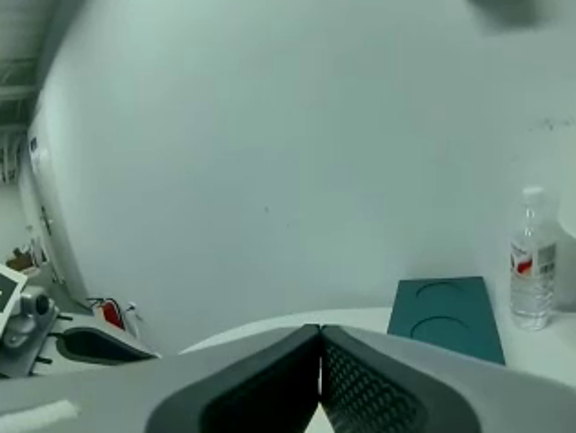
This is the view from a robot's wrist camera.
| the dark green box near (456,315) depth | 0.36 m |
